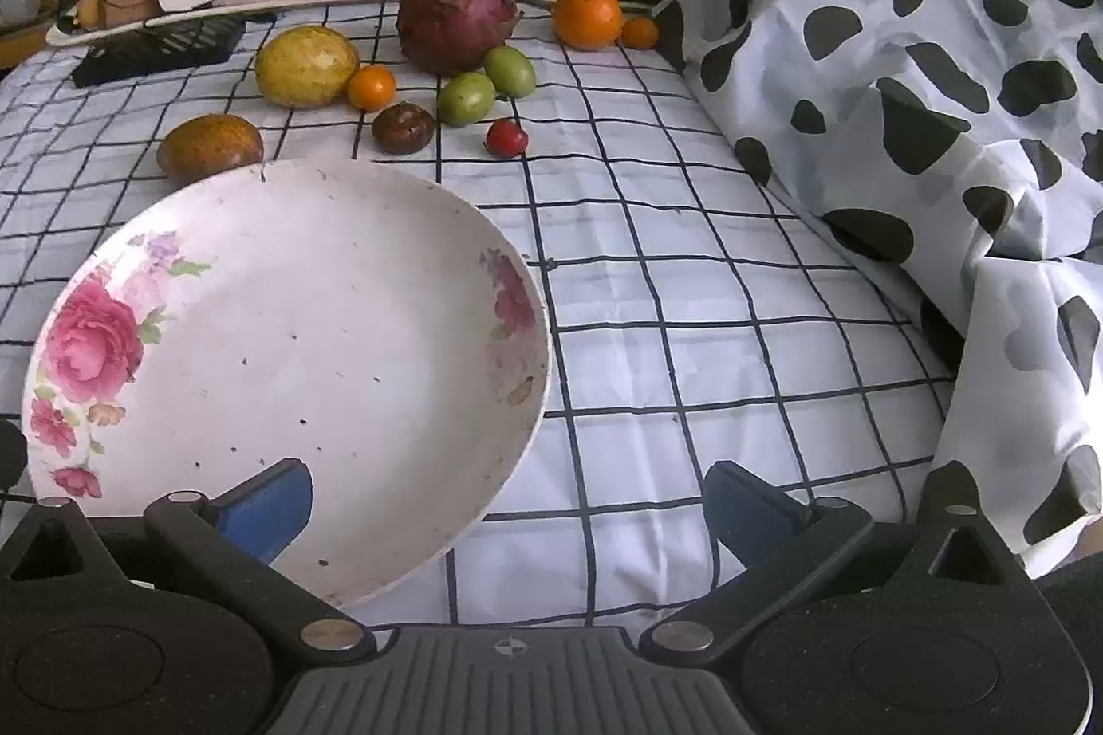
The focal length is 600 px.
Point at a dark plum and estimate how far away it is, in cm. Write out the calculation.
Position in the image: (403, 127)
Endpoints: (373, 137), (435, 120)
Span in the image = sqrt((435 - 373)^2 + (137 - 120)^2) = 64 px
Physical span ≈ 3.6 cm
Depth = focal length * physical span / span in the image = 600 * 3.6 / 64 = 33.8 cm
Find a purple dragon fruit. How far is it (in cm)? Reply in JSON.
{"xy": [455, 17], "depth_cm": 33.3}
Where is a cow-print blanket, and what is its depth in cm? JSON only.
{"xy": [956, 85], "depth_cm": 30.2}
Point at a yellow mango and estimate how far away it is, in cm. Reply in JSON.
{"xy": [308, 67], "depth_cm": 31.2}
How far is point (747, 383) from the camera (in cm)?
24.0
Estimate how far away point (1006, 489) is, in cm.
16.5
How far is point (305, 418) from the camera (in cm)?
20.9
